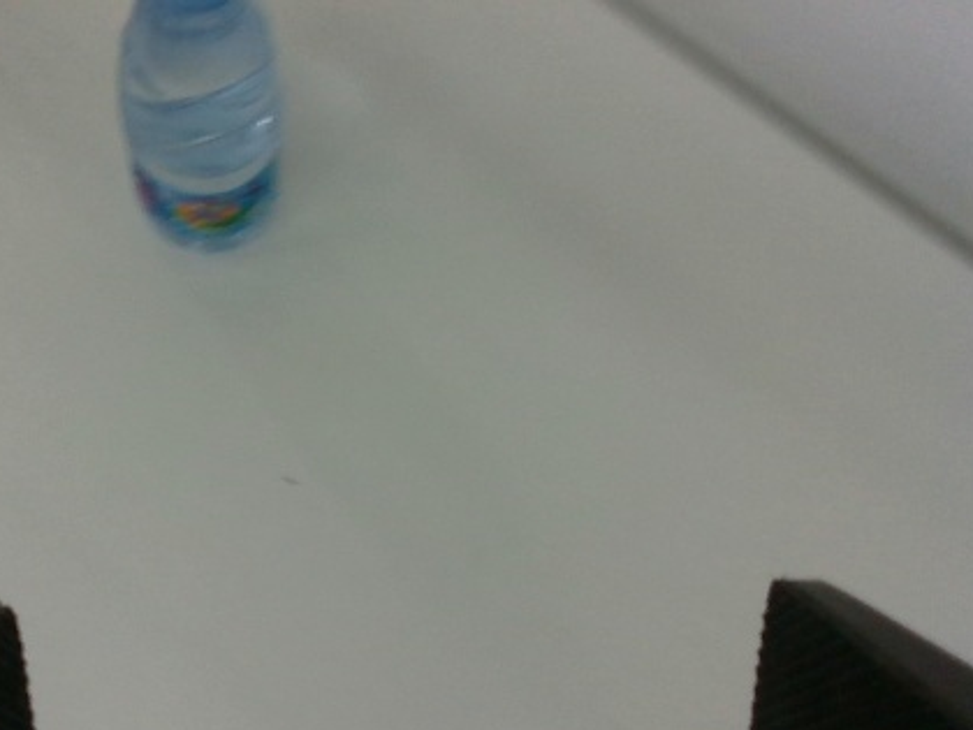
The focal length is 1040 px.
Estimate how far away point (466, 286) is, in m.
0.49
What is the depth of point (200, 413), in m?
0.45
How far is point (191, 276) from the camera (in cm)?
47.3
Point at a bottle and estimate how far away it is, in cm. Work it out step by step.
Pixel: (200, 128)
Edges: (123, 125), (281, 125)
Size in the image = 281 - 123 = 158 px
Real size ≈ 6.6 cm
Distance = focal length × real size / size in the image = 1040 × 6.6 / 158 = 43.4 cm
